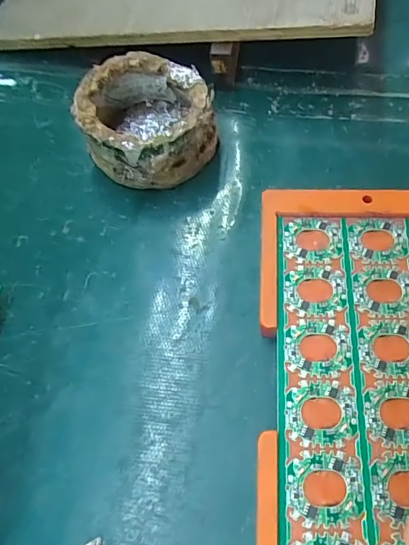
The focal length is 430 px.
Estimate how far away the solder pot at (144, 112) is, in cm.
28.6
